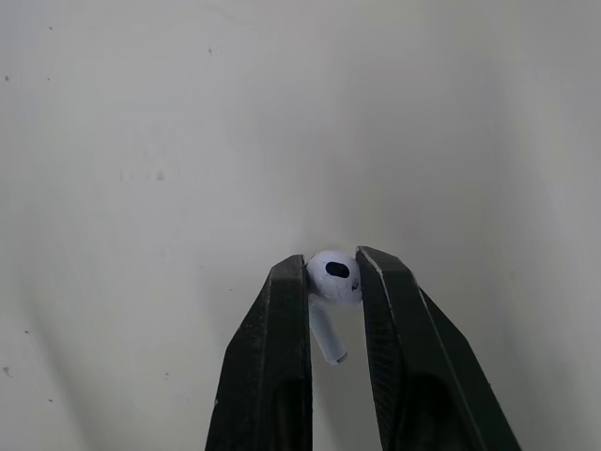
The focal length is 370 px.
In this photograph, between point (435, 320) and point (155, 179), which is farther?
point (155, 179)

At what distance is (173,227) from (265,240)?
0.094ft

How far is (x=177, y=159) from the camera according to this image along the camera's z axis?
0.111 meters

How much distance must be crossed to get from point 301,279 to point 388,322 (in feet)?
0.067

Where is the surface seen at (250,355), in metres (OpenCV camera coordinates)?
(-0.009, 0.023, 0.066)

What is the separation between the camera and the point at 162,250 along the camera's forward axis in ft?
0.372

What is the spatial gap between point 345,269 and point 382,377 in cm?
2.8

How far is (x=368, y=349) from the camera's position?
83mm

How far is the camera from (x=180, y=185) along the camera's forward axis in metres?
0.112

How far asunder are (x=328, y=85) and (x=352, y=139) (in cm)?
1.7

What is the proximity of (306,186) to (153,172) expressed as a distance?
47 mm

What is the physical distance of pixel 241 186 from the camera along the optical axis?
111 mm

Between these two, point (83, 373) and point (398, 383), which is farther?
point (83, 373)

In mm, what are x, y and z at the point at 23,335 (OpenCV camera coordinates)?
(-92, 36, 121)

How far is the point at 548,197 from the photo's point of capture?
0.110m

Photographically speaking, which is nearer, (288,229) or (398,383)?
(398,383)

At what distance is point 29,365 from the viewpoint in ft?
0.401

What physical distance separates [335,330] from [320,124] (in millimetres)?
60

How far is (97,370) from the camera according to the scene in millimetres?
120

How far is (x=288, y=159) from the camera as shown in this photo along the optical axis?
0.361 feet

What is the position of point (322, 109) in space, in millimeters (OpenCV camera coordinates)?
(6, -34, 109)
